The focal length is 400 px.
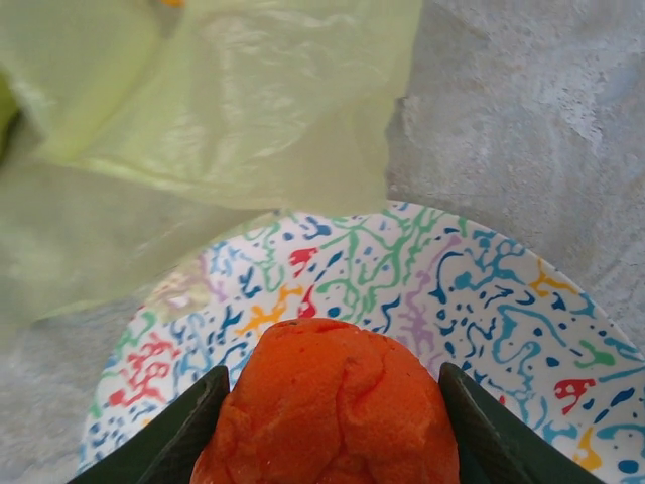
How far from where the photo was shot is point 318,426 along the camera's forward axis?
2.94 inches

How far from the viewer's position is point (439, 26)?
0.20 metres

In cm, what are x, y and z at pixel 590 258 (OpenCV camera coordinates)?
(10.9, 0.7, 16.1)

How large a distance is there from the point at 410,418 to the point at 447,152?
0.14 meters

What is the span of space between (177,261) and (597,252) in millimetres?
196

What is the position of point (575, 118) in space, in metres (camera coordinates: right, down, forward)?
(0.110, -0.055, 0.172)

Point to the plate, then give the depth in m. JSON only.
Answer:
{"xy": [484, 292], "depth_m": 0.163}

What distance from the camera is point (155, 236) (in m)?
0.21

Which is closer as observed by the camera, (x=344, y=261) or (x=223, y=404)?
(x=223, y=404)

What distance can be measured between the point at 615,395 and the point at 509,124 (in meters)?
0.12

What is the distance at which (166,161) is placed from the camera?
4.16 inches

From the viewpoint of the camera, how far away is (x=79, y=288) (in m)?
0.22

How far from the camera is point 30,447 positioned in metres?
0.21

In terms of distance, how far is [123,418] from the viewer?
189mm

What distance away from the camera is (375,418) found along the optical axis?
0.251 ft

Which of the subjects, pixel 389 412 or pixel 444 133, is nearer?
pixel 389 412

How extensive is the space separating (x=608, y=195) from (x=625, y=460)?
0.10 meters

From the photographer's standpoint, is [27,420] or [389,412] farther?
[27,420]
